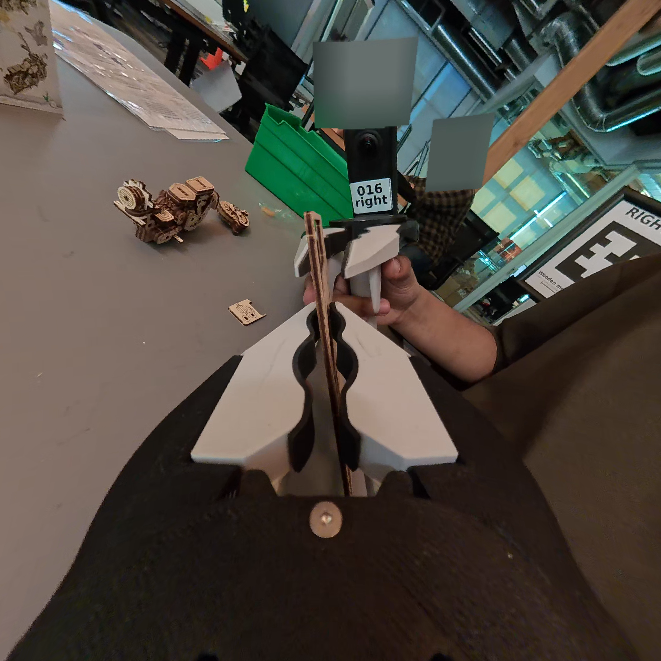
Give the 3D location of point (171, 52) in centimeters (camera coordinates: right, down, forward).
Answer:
(-125.3, -218.6, 218.3)

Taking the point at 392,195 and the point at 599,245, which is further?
the point at 599,245

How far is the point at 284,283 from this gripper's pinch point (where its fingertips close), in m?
0.184

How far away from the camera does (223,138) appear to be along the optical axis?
51.4 centimetres

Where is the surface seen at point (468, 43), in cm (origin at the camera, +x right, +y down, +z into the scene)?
(224.5, -467.9, 452.7)

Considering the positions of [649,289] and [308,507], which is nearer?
[308,507]

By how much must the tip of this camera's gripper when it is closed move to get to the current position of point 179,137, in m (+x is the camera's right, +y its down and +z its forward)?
(-0.216, -0.261, 0.244)

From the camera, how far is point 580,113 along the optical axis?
303.0cm

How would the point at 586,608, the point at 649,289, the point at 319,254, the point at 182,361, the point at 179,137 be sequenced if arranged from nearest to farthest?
the point at 586,608 → the point at 319,254 → the point at 182,361 → the point at 649,289 → the point at 179,137

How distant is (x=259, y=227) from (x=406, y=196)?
1512 mm

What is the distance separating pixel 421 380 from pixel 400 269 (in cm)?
16.9

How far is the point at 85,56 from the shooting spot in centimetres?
37.4

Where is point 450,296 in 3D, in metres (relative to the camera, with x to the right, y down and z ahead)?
(1.871, -0.533, 4.313)

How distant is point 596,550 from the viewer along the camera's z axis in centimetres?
17.4

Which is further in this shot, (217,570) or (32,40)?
(32,40)

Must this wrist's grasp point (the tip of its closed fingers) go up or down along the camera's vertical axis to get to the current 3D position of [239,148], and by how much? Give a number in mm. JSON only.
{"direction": "up", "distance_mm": 340}

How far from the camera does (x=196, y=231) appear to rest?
279mm

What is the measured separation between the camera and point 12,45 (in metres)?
0.217

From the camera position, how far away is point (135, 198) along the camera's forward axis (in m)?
0.180

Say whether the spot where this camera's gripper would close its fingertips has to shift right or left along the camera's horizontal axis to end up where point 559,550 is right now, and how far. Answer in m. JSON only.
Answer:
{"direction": "right", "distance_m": 0.041}

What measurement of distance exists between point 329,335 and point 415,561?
0.090 m

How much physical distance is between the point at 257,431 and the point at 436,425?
4.6 cm

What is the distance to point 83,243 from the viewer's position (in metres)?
0.189

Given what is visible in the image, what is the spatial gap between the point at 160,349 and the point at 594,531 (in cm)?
30.3

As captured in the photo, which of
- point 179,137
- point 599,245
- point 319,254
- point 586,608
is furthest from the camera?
point 599,245

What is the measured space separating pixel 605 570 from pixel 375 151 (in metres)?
0.336

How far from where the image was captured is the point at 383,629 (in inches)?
1.52
